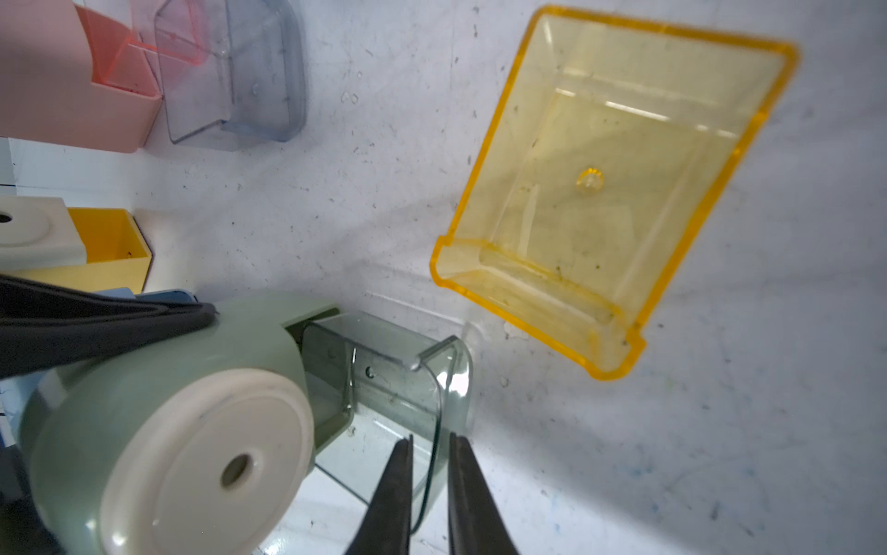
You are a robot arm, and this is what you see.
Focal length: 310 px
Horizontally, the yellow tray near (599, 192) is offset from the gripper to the right.
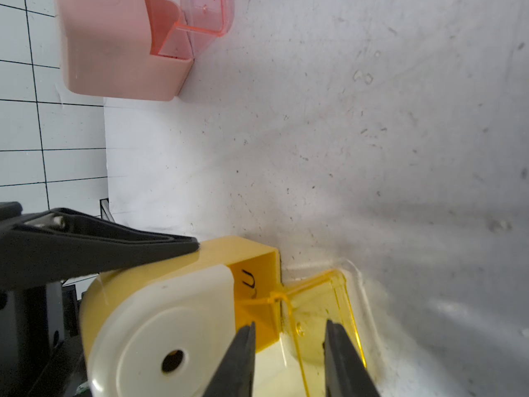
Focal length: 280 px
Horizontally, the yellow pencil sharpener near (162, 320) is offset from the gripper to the left.
